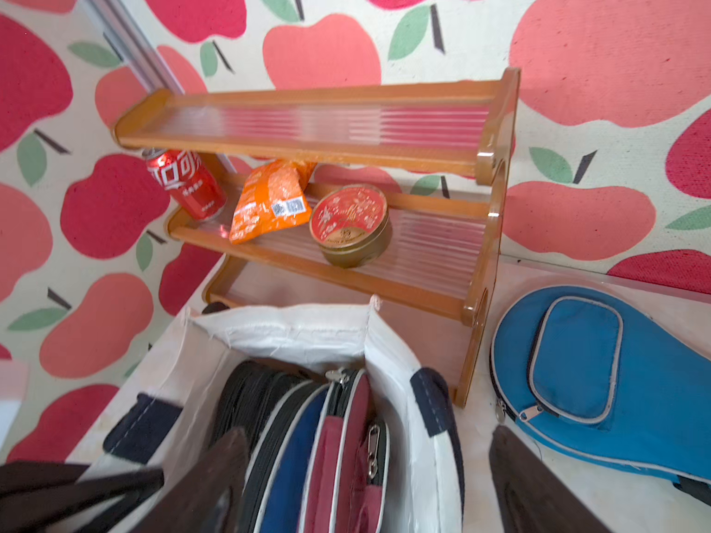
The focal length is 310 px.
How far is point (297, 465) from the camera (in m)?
0.241
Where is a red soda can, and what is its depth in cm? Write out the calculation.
Pixel: (179, 170)
Edges: (169, 192), (201, 163)
Size in pixels = sqrt((201 - 169)^2 + (192 - 163)^2) = 43 px
Actual size ≈ 6.1 cm
Depth = focal length * actual size / size in pixels = 310 * 6.1 / 43 = 44.0 cm
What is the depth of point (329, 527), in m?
0.216
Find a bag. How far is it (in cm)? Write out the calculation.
Pixel: (602, 385)
Edges: (628, 471), (684, 344)
Size in pixels = sqrt((684 - 628)^2 + (471 - 344)^2) = 139 px
Actual size ≈ 14.8 cm
Depth = focal length * actual size / size in pixels = 310 * 14.8 / 139 = 33.0 cm
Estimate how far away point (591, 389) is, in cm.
34.3
